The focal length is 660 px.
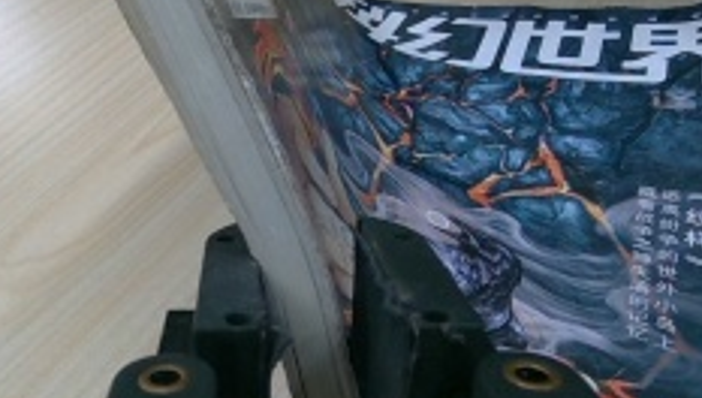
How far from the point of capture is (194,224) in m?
0.226

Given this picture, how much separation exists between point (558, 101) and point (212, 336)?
21.7 cm

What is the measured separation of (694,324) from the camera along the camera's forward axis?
0.608ft

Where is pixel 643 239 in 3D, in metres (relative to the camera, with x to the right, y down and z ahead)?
(0.086, 0.012, 0.209)

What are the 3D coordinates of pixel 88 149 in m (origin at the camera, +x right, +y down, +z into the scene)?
(-0.110, -0.021, 0.263)

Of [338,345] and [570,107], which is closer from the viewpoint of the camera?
[338,345]

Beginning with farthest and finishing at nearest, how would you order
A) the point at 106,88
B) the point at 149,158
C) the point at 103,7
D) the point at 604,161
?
the point at 103,7
the point at 106,88
the point at 149,158
the point at 604,161

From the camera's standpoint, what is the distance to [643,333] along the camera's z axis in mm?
184

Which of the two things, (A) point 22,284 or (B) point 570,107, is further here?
(B) point 570,107

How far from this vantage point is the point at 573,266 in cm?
20.1

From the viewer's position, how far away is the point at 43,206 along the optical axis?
0.779ft

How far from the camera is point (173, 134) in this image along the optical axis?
268 mm

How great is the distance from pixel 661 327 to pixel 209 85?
14.9 cm

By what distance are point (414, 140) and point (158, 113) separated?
113 millimetres

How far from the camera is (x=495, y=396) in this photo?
0.229 feet

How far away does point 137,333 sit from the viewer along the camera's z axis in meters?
0.192

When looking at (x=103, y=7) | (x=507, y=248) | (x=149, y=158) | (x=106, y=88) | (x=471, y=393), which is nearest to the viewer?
(x=471, y=393)

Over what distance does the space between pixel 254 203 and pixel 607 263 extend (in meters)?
0.144

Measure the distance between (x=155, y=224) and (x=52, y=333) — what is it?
0.053 m

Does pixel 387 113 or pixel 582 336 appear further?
pixel 387 113

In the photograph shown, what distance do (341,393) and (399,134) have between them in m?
0.168

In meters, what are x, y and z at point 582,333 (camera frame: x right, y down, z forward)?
(0.061, 0.036, 0.184)

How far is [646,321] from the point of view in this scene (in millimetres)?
186
